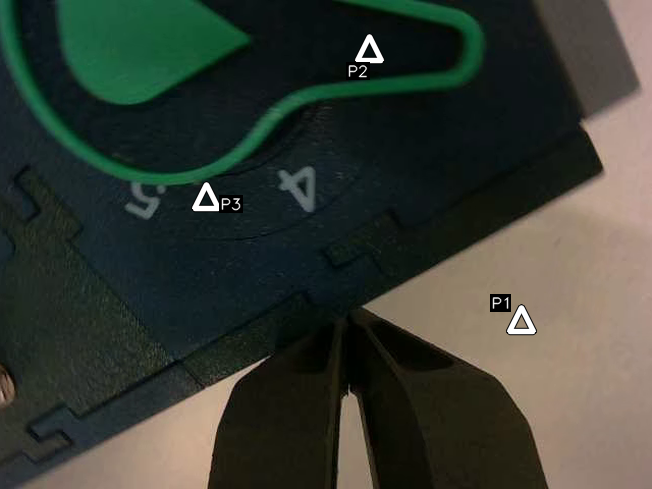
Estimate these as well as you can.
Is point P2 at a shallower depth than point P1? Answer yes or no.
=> Yes.
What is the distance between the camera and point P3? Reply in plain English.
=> Looks like 0.084 meters.
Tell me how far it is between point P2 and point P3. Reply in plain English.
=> The distance is about 0.040 meters.
